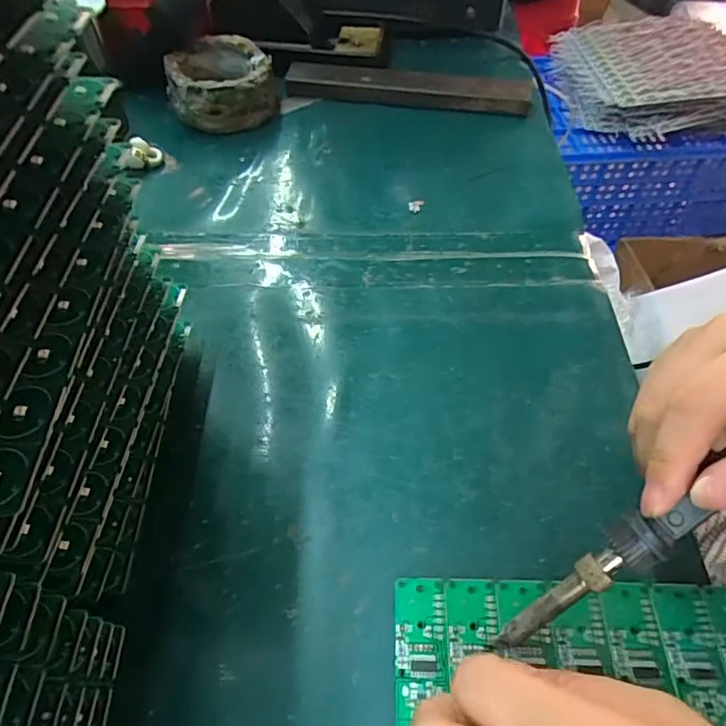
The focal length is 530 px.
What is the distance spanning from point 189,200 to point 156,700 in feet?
1.016

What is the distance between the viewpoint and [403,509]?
25.8 centimetres

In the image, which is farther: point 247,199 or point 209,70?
point 209,70

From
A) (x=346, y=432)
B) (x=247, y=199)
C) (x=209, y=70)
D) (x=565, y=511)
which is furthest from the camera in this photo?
(x=209, y=70)

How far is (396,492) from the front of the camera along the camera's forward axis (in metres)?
0.263

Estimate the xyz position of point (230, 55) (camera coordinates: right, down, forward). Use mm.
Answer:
(-110, -256, 442)

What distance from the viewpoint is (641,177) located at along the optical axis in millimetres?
995

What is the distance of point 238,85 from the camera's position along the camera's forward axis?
402 mm

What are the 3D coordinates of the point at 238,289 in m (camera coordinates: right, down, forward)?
(-0.079, -0.046, 0.335)

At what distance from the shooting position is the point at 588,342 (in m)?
0.313

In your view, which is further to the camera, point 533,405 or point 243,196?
point 243,196

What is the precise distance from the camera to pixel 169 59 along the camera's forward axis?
16.15 inches

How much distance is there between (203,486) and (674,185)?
1082 millimetres

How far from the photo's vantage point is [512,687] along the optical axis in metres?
0.161

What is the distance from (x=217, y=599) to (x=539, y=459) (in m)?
0.169

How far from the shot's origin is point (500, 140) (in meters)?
0.427

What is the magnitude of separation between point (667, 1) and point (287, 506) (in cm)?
273.3

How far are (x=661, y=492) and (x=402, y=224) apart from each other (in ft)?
0.817

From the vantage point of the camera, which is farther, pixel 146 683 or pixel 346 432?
pixel 346 432

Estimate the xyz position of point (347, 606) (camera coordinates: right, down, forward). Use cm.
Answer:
(-0.7, 10.7, 23.3)

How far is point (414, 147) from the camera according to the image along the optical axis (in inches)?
16.71

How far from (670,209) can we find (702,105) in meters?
0.196

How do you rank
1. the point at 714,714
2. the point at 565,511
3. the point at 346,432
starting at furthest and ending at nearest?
the point at 346,432 > the point at 565,511 > the point at 714,714
